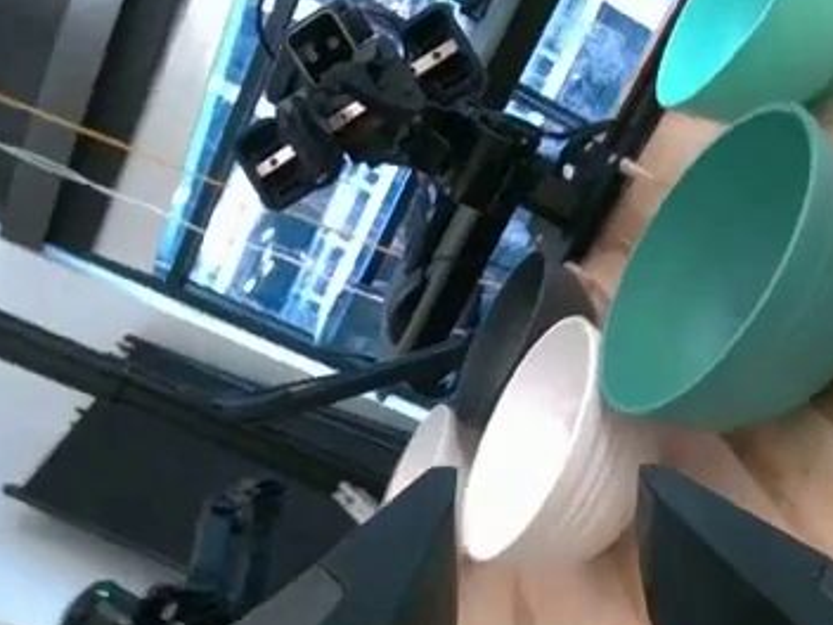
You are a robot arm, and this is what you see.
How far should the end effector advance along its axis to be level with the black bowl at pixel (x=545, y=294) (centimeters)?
44 centimeters

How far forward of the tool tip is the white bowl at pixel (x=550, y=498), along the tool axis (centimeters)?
24 centimeters

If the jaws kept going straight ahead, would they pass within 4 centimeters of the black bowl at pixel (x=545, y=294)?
no

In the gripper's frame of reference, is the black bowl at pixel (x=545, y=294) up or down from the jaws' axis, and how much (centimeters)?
down by 9 centimeters

